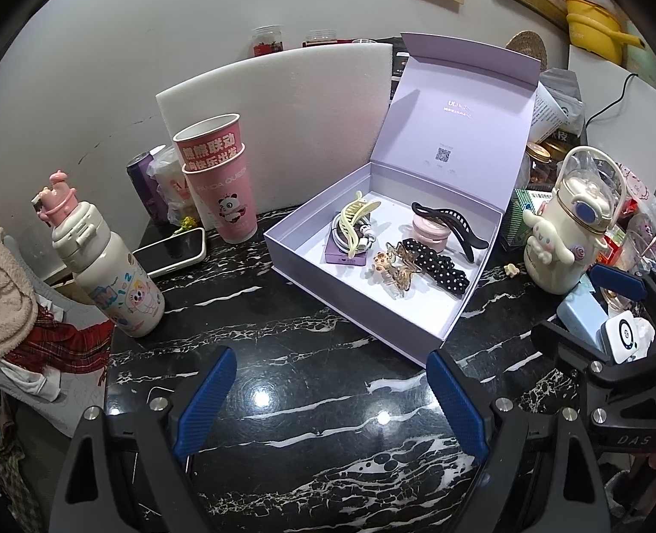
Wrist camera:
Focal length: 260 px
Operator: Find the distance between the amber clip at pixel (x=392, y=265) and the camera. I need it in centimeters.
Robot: Around 29.1 centimeters.
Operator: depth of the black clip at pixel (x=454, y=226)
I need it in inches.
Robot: Around 11.8 inches.
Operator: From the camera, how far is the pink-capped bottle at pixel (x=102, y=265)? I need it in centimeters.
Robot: Around 19.8 centimeters.
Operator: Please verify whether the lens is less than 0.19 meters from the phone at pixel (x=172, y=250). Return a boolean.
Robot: False
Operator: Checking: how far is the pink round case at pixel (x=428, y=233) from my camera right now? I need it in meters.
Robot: Around 0.309 meters.
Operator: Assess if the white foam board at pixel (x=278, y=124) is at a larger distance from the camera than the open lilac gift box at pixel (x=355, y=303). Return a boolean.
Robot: True
